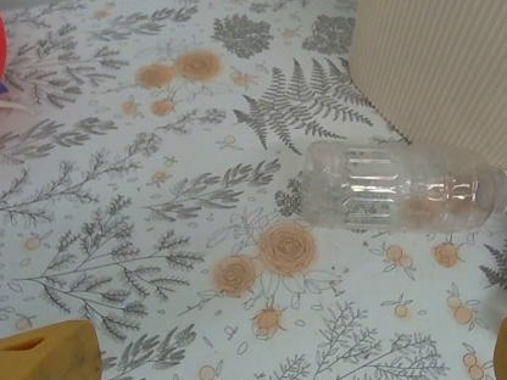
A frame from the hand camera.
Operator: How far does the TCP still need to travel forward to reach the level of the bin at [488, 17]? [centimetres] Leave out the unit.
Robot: 22.6
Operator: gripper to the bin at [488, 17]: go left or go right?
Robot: right
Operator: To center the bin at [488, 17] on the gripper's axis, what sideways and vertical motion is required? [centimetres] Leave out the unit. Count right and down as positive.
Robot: (11.5, -2.8)
